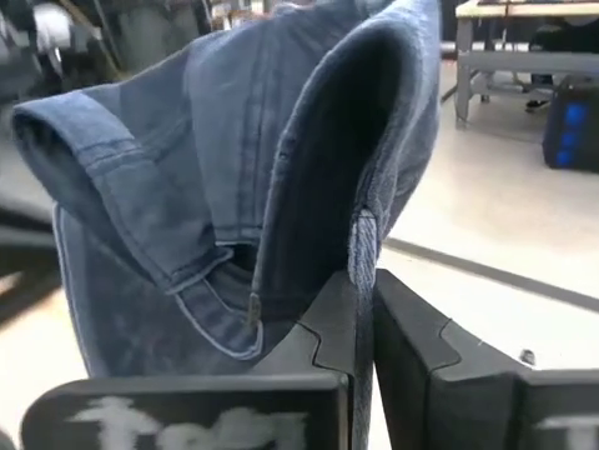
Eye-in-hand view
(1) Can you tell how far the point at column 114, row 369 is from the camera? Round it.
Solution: Depth: 0.19 metres.
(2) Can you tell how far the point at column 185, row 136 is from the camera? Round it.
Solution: Depth: 0.18 metres.
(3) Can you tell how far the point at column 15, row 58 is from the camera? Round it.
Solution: Depth: 3.73 metres.
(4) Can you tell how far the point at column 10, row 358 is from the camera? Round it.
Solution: Depth: 0.63 metres.
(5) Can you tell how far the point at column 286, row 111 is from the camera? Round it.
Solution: Depth: 0.16 metres.
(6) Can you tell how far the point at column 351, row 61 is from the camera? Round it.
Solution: Depth: 0.11 metres.
